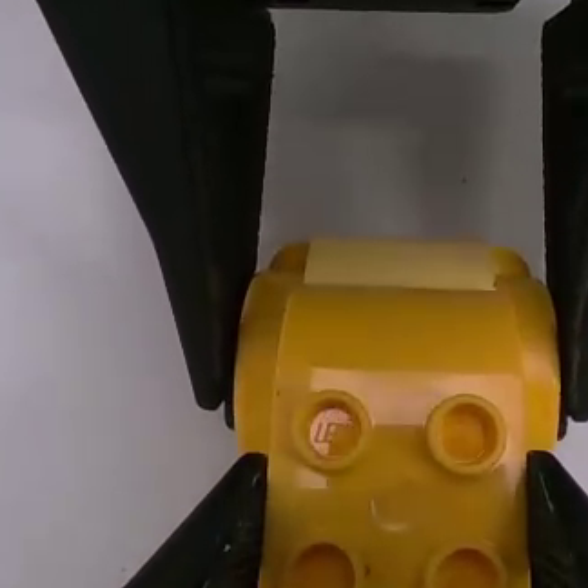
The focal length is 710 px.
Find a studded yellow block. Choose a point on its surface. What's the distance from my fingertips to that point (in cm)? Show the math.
Where the fingertips would meet: at (387, 496), depth ≈ 9.5 cm
Studded yellow block: at (398, 372), depth ≈ 9.4 cm
Ahead = object depth - fingertip depth = 9.4 - 9.5 = -0.1 cm
Right of the fingertips ≈ 0.1 cm
Down from the fingertips ≈ -1.7 cm
Total distance = √(ahead² + right² + down²) = √((-0.1)² + 0.1² + (-1.7)²) = 1.7 cm
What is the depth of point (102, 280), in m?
0.153
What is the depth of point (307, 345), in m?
0.097
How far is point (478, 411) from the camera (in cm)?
9.1
